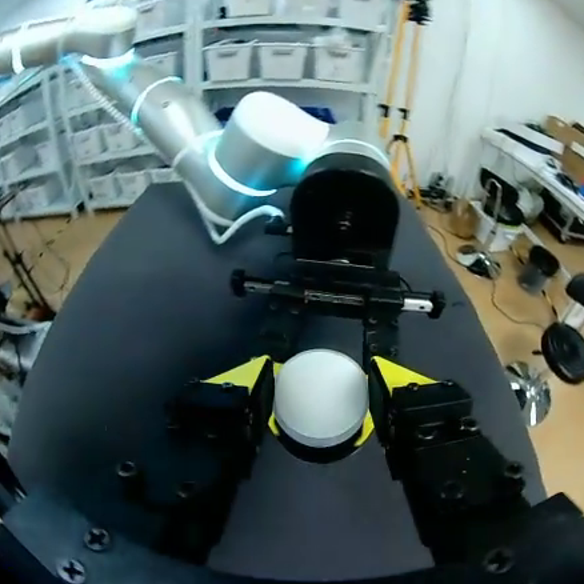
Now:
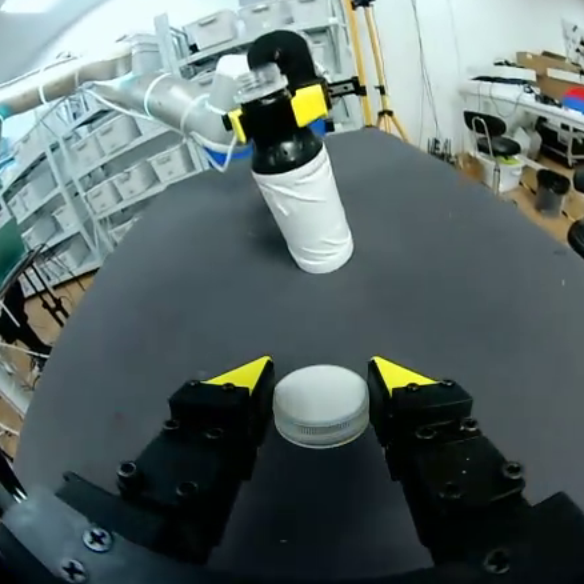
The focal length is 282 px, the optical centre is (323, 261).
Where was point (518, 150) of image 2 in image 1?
[520, 219]
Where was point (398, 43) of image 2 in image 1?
[436, 70]
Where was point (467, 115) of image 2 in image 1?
[484, 173]
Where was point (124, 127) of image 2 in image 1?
hidden
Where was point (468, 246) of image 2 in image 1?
hidden
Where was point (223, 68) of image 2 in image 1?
[241, 117]
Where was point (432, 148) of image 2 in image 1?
[434, 183]
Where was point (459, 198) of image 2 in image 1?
[467, 371]
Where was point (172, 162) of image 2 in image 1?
hidden
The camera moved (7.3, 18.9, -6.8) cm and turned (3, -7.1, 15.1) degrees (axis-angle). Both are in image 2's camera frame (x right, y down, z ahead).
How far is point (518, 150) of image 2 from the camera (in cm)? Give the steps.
Same point in image 1: (520, 219)
Lens distortion: too large to triangulate
Estimated depth ≈ 137.2 cm
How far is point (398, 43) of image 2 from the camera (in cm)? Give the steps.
Same point in image 1: (436, 70)
Lens distortion: too large to triangulate
Estimated depth ≈ 180.1 cm
